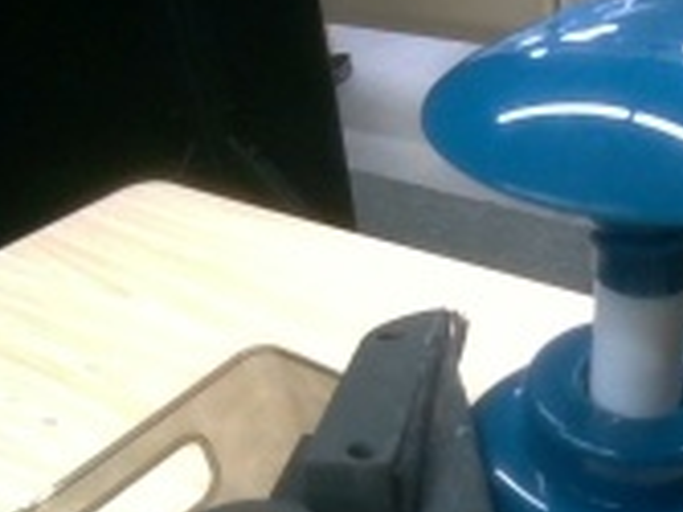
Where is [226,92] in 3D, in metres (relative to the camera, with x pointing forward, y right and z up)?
(1.521, -0.174, 0.261)

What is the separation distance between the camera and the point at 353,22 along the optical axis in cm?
204.8

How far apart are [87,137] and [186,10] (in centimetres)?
24.3

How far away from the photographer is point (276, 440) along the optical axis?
348mm

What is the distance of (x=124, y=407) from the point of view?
1.479 feet

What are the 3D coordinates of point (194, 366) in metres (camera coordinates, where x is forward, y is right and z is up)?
(0.470, -0.071, -0.056)

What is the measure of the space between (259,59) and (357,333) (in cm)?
105.5

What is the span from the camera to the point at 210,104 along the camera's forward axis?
1518 mm

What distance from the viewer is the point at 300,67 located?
1.43 meters

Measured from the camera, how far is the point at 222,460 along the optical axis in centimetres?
33.6

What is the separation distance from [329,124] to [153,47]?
0.937 ft

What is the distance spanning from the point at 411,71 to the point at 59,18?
1586 mm

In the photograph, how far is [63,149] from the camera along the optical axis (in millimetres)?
1369

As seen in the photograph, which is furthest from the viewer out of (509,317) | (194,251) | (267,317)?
(194,251)

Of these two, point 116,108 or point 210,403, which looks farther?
point 116,108

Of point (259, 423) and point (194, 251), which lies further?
point (194, 251)

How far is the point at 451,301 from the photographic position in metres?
0.48

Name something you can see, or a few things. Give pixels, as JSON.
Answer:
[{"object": "blue pump cap", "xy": [668, 83]}]
